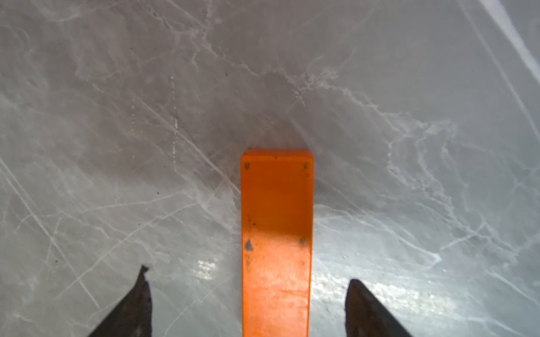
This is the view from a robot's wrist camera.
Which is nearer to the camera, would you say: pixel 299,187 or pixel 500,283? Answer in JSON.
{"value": "pixel 299,187"}
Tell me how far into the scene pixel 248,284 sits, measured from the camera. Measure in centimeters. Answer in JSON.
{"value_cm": 11.8}
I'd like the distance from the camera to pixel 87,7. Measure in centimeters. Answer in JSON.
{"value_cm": 10.6}
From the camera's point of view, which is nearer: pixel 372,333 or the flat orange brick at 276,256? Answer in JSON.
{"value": "pixel 372,333"}
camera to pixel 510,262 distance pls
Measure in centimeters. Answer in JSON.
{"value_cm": 12.5}
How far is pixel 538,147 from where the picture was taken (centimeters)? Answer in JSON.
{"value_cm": 11.2}
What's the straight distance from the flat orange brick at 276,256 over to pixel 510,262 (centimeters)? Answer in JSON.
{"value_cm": 9.9}
